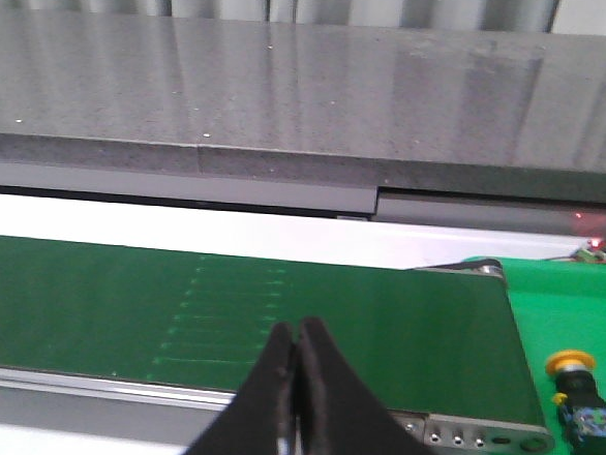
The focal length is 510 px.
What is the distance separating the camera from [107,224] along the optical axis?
0.628 meters

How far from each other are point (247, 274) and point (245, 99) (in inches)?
14.08

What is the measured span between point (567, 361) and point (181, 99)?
570 mm

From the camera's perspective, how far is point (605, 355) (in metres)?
0.476

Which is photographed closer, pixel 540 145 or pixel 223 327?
pixel 223 327

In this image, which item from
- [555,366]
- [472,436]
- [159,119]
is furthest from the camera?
[159,119]

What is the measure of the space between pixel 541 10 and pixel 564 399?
36.43 inches

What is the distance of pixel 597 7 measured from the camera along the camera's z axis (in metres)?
1.020

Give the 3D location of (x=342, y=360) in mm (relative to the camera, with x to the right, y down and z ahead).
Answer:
(7, 24, 92)

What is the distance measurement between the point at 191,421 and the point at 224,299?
101 millimetres

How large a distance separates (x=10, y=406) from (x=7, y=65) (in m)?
0.612

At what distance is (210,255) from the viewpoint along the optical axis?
18.63 inches

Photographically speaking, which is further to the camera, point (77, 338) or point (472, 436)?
point (77, 338)

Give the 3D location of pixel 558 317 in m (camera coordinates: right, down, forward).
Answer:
(0.251, 0.089, 0.511)

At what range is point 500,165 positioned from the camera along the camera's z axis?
57.6cm

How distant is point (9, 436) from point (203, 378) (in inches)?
6.79

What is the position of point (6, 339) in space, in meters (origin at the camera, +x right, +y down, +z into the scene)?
(-0.227, 0.086, 0.389)

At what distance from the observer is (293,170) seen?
2.002ft

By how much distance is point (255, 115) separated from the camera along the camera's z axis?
684 millimetres

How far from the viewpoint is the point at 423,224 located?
653mm

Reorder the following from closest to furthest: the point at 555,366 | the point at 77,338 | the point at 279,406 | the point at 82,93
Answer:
the point at 279,406
the point at 77,338
the point at 555,366
the point at 82,93

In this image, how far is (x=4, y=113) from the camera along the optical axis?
669 mm

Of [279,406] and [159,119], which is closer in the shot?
[279,406]
